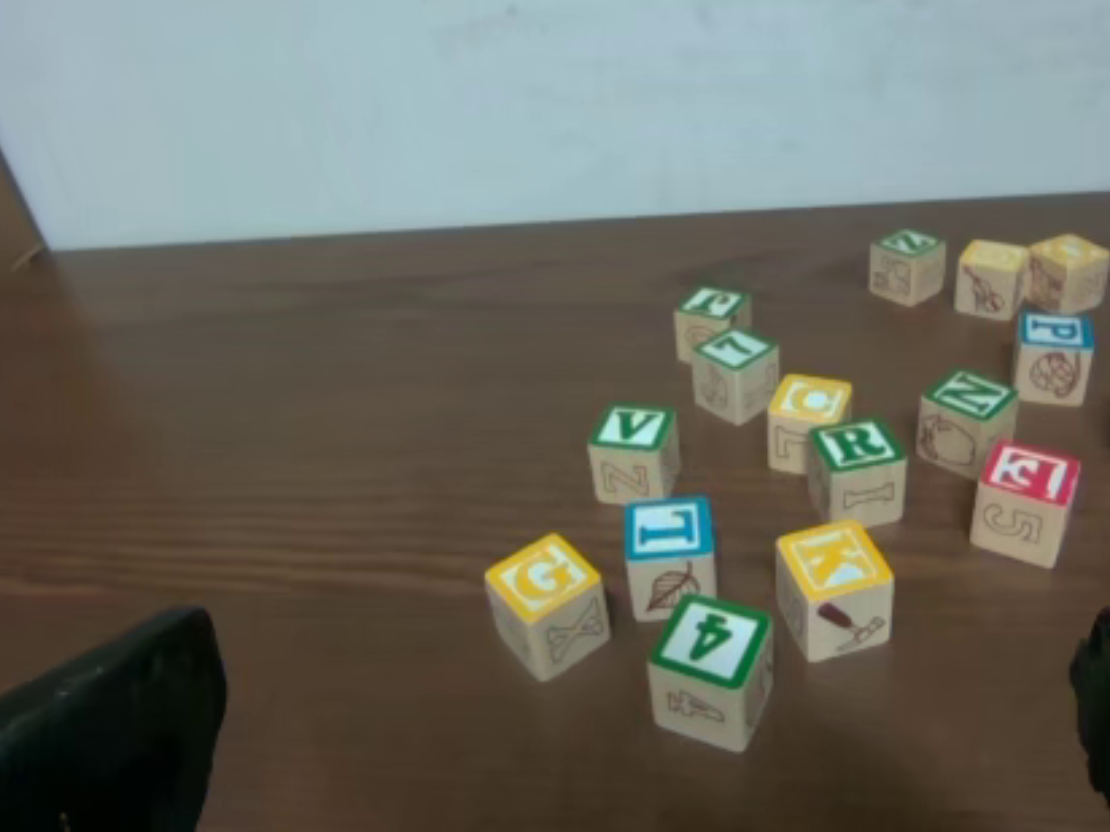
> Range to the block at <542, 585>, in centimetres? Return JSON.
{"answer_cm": 28.8}
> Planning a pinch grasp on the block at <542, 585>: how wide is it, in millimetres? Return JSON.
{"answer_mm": 40}
